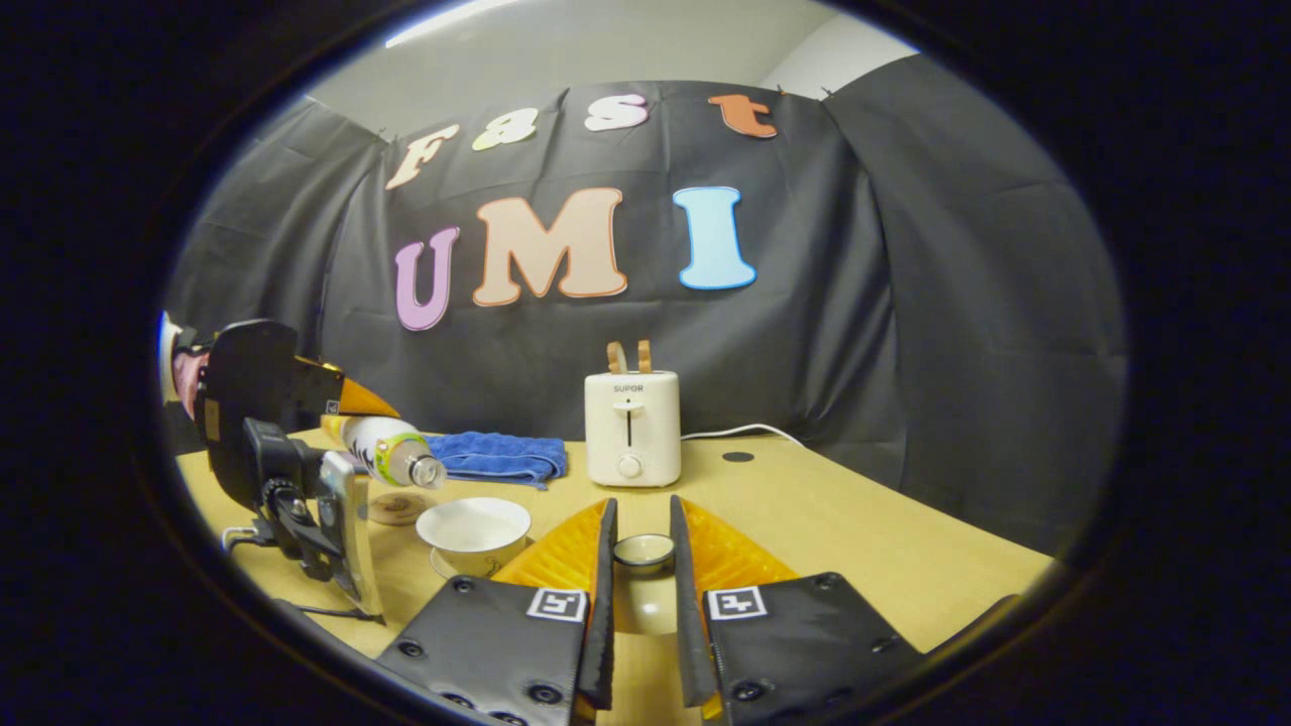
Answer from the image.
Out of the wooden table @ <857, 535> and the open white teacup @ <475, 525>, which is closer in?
the open white teacup

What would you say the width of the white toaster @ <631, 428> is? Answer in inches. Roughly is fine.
around 5 inches

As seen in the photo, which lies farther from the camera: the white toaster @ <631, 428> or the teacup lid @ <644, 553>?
the white toaster

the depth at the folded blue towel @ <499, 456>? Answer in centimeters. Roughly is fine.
around 47 centimeters

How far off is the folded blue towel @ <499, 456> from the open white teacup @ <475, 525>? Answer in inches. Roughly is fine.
around 12 inches

